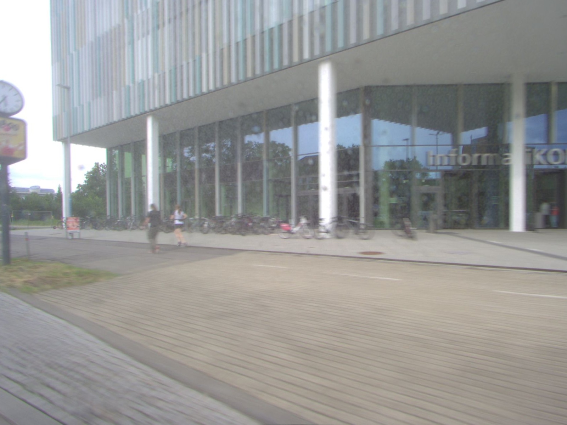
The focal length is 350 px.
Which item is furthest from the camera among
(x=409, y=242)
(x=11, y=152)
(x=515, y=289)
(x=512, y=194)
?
(x=512, y=194)

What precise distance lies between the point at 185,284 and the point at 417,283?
15.1 ft

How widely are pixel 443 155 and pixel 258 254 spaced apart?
42.9ft

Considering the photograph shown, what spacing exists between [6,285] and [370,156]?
655 inches

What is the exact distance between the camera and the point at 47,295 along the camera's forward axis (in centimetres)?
673

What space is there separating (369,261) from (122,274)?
6193mm

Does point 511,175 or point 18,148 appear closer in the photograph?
point 18,148

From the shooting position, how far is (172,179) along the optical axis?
30.8 meters

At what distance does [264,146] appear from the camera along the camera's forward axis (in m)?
23.9

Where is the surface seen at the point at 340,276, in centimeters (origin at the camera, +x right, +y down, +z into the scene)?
(123, 131, 740)

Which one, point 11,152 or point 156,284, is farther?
point 11,152

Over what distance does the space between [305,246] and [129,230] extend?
709 inches

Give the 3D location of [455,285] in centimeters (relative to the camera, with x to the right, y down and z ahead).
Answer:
(310, 127, 615)

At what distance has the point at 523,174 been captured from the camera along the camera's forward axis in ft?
56.9

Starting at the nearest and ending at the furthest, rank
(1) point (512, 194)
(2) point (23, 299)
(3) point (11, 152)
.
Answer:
(2) point (23, 299) < (3) point (11, 152) < (1) point (512, 194)

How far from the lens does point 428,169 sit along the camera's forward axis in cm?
1918

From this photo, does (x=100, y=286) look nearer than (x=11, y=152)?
Yes

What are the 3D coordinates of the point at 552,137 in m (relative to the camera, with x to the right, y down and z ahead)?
(14.76, -3.95, 18.64)

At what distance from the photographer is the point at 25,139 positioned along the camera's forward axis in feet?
36.3

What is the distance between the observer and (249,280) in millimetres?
7351

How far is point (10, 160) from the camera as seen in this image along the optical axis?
10304 mm

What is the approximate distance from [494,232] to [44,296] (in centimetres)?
1845

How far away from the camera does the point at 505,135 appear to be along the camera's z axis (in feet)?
61.7
